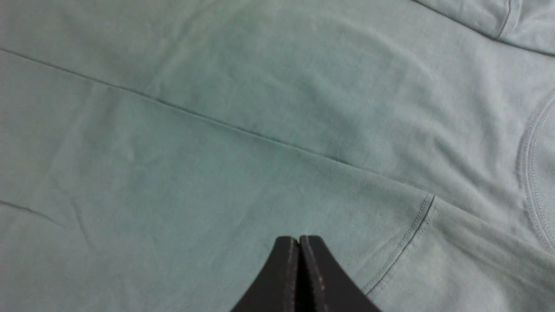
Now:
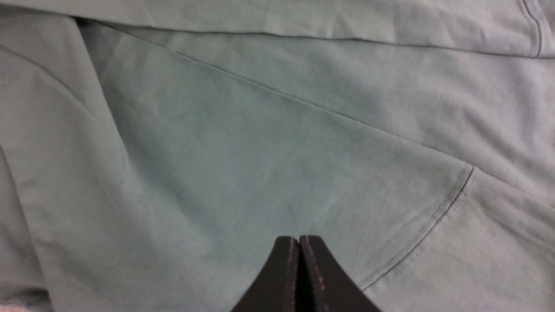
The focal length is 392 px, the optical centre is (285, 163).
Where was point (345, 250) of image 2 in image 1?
hidden
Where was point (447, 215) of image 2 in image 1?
[412, 243]
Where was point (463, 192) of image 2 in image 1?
[425, 221]
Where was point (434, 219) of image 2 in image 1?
[400, 248]
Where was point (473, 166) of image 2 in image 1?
[434, 196]
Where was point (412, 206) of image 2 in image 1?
[380, 232]
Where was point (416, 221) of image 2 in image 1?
[383, 247]
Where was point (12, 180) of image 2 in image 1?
out of view
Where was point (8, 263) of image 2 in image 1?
out of view
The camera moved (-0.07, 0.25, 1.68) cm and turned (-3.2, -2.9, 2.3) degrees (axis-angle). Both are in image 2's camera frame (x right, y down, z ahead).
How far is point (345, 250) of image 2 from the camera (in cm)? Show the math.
Same point in image 1: hidden, so can't triangulate
Depth by eye ≈ 22.7 cm
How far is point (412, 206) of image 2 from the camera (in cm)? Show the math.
Same point in image 1: (380, 232)
Lens distortion: small
Corrected for the turn = (380, 232) rotated by (3.2, 2.9, -2.3) degrees = (403, 206)
Parallax in x = 403 − 412 = -9 px, too small to triangulate
Depth by eye ≈ 23.0 cm
